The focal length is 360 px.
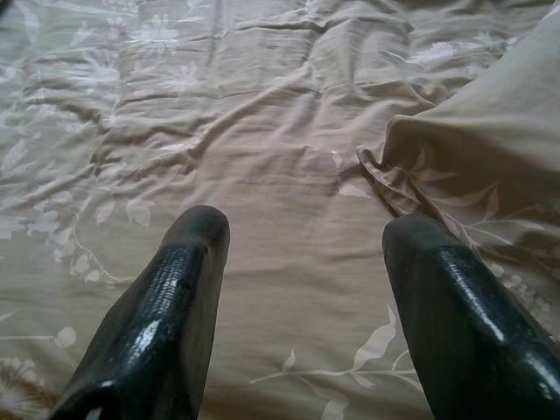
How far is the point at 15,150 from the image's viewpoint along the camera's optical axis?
442 millimetres

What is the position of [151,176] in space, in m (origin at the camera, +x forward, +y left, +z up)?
(0.422, 0.157, 0.043)

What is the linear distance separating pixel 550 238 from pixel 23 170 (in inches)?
22.74

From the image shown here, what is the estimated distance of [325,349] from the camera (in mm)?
339

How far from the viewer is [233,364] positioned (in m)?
0.34

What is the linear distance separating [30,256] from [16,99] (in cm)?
24.0

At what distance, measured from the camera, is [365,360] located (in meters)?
0.33

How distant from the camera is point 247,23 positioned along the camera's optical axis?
1.730 feet

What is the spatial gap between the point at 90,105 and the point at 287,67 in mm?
273

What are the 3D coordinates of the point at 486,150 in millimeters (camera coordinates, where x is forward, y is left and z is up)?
(326, -192, 57)

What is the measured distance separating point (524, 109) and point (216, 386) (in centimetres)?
38.8

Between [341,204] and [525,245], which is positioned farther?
[341,204]

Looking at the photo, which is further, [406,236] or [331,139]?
[331,139]

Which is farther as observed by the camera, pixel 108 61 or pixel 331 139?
pixel 108 61

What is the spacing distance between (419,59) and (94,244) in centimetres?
48.5

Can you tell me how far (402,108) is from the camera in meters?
0.45

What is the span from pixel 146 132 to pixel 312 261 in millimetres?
268

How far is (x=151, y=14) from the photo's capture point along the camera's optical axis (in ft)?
1.78

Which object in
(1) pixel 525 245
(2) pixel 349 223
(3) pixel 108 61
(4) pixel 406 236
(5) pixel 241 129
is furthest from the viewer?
(3) pixel 108 61

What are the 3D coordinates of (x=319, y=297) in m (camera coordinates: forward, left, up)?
(0.358, -0.038, -0.087)

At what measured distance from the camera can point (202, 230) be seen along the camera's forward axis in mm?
85

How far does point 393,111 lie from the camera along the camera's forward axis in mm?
447

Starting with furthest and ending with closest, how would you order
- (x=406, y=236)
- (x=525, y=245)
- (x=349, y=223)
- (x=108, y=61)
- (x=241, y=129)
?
(x=108, y=61) > (x=241, y=129) > (x=349, y=223) > (x=525, y=245) > (x=406, y=236)
